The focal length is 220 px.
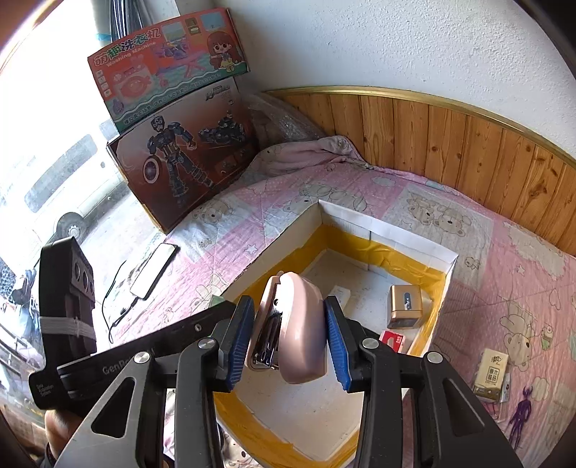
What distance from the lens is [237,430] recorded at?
0.520 feet

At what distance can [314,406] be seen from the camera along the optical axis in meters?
0.241

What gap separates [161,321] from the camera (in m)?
0.393

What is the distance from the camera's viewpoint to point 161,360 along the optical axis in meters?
0.070

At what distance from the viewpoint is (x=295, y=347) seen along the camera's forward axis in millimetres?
95

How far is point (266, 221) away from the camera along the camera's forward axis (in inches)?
20.49

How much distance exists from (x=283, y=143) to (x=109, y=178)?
4362mm

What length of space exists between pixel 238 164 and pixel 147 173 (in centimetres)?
31.6

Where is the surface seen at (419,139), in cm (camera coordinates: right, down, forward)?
(31.7, -25.2, 42.3)

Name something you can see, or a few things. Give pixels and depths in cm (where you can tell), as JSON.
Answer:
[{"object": "pink stapler", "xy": [301, 326], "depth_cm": 10.1}, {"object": "pink bear-print quilt", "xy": [503, 274]}, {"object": "toy carton", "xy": [169, 68]}]

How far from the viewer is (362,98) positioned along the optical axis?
0.447 m

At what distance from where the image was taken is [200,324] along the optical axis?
13.3 cm

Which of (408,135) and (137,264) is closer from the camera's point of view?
(408,135)

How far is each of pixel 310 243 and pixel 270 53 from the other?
60.5 centimetres

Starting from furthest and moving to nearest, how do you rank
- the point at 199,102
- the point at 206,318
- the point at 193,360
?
1. the point at 199,102
2. the point at 206,318
3. the point at 193,360

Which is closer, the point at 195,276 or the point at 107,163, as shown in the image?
the point at 195,276

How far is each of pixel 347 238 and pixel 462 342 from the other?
0.840ft

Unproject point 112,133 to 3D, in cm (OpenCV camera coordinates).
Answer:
(-46.6, -29.6, 39.6)
